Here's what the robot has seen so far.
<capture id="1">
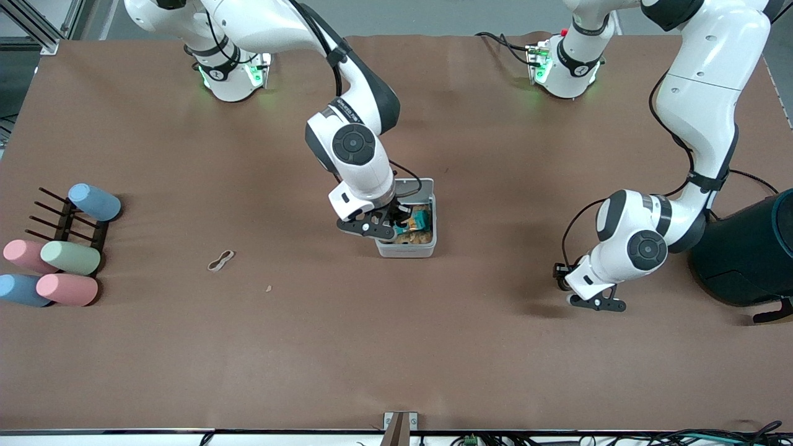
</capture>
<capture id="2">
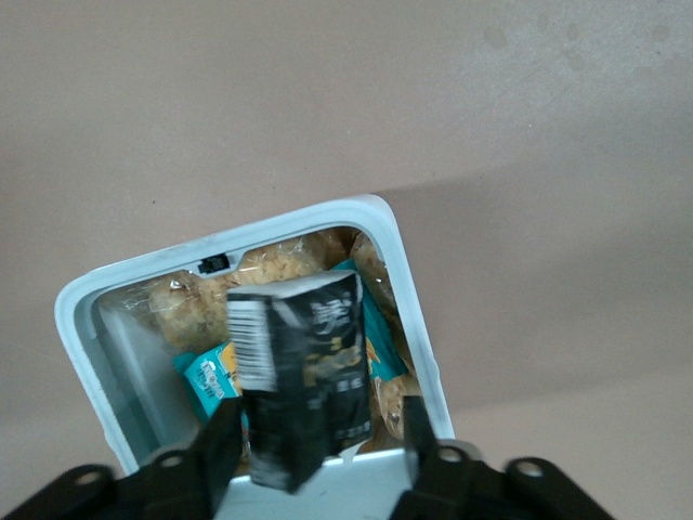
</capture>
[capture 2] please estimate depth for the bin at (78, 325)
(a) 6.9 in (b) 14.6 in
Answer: a
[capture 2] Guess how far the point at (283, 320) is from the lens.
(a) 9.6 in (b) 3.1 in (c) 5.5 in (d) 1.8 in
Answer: c
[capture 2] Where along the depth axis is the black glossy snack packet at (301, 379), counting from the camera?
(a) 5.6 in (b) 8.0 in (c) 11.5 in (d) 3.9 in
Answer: a
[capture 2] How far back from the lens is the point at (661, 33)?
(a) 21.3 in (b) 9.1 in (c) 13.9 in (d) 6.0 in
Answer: b
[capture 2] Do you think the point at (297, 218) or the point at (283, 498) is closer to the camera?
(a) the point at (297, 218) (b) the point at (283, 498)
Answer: a
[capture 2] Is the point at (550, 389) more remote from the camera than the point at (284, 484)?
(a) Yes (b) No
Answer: a
